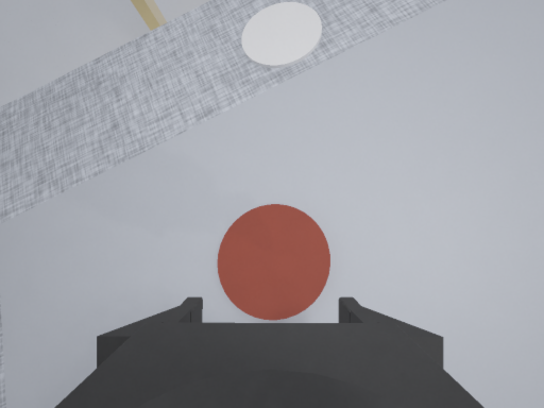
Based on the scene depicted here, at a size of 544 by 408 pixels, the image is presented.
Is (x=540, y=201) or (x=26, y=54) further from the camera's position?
(x=26, y=54)

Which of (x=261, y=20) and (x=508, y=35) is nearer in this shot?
(x=508, y=35)

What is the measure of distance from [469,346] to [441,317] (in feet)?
0.075

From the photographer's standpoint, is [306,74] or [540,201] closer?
[540,201]

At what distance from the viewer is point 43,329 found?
257 mm

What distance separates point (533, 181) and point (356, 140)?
132 millimetres

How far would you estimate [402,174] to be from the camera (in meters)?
0.239

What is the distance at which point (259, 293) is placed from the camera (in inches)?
8.94

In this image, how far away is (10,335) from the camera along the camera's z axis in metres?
0.262

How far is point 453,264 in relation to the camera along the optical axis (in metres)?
0.211

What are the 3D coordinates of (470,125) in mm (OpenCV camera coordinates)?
(163, -64, 241)

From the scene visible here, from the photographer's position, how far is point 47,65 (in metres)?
1.791

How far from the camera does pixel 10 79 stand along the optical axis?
1818mm

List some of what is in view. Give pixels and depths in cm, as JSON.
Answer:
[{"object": "coaster", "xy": [273, 261], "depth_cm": 23.3}]

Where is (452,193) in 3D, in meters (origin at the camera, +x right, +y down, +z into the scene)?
(0.139, -0.008, 0.227)

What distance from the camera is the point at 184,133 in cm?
29.6

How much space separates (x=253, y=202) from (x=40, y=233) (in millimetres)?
217

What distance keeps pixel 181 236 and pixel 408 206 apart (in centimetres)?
19.1
